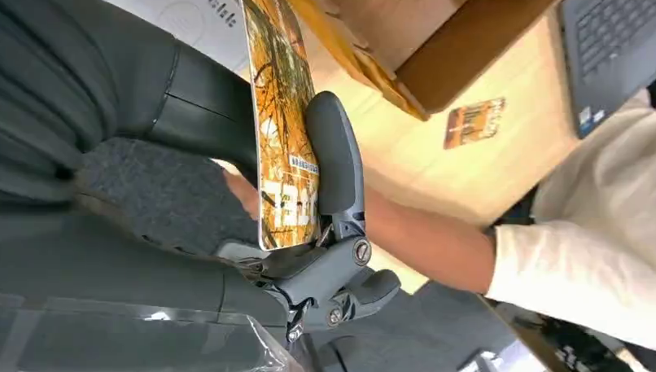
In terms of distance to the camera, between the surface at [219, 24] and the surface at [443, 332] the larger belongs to the surface at [443, 332].
